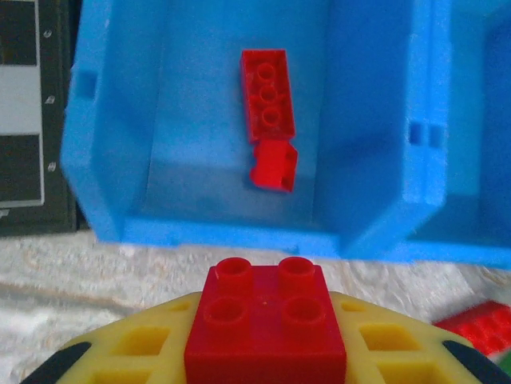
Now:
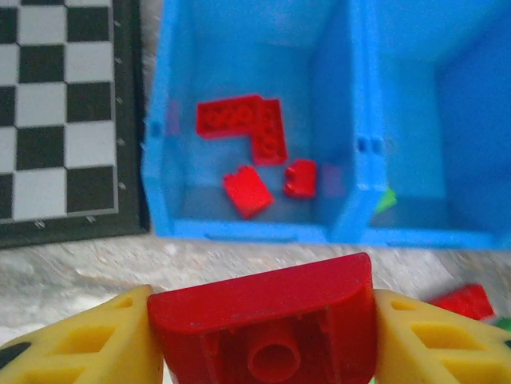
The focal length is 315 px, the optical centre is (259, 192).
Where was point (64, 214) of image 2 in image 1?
out of view
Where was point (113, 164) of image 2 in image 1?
[39, 132]
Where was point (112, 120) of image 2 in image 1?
[37, 64]
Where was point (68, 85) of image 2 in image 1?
out of view
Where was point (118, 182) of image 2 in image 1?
[45, 160]
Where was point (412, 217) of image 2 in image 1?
[437, 218]
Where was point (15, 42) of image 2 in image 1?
out of view
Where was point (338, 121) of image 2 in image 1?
[375, 92]
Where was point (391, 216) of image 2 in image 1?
hidden
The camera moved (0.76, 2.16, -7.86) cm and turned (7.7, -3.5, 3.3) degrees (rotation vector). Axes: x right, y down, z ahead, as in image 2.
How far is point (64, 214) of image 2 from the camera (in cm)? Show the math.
Match in image 1: out of view, so can't triangulate
Depth by eye ≈ 25.6 cm
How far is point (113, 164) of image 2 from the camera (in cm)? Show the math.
Match in image 1: (39, 132)
Lens distortion: small
With the camera's turn undone = (39, 132) rotated by (-7.7, 3.5, -3.3) degrees = (67, 188)
Shift in x = 67 - 113 = -46 px
Pixels from centre = 67 - 259 = -192 px
Depth = (focal length * move right - pixels from centre * move ahead) / shift = (315 * 0.76 - (-192) * (-7.86)) / (-46) = (239.4 - 1509.12) / (-46) = -1269.72 / (-46) = 27.6 cm
